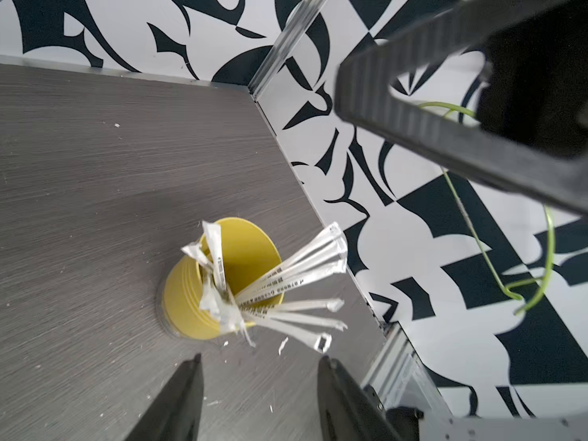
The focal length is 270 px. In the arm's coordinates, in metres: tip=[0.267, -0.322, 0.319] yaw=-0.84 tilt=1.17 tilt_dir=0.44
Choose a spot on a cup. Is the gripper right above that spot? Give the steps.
Cup: at (184, 310)
Where the gripper would land: (105, 409)
Error right in the image ≈ 0.039 m
Error up in the image ≈ 0.084 m
Image right, in the arm's axes = (cos(yaw), sin(yaw)) = (cos(-0.84), sin(-0.84)) = (0.667, -0.745)
Image up, in the arm's axes = (-sin(yaw), cos(yaw)) = (0.745, 0.667)
Move = error right × image right + error up × image up = 0.039 × (0.667, -0.745) + 0.084 × (0.745, 0.667) = (0.089, 0.027) m
New position = tip + move = (0.267, -0.322) + (0.089, 0.027) = (0.356, -0.295) m
Distance to move = √(0.089² + 0.027²) = 0.093 m
Lined up (within 0.02 m)? 0.093 ≥ 0.02, so no
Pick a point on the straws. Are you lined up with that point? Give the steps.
Straws: at (296, 275)
Where the gripper would land: (105, 409)
Error right in the image ≈ 0.138 m
Error up in the image ≈ 0.118 m
Image right, in the arm's axes = (cos(yaw), sin(yaw)) = (cos(-0.84), sin(-0.84)) = (0.667, -0.745)
Image up, in the arm's axes = (-sin(yaw), cos(yaw)) = (0.745, 0.667)
Move = error right × image right + error up × image up = 0.138 × (0.667, -0.745) + 0.118 × (0.745, 0.667) = (0.180, -0.024) m
New position = tip + move = (0.267, -0.322) + (0.180, -0.024) = (0.447, -0.346) m
Distance to move = √(0.180² + (-0.024)²) = 0.182 m
Lined up (within 0.02 m)? 0.182 ≥ 0.02, so no
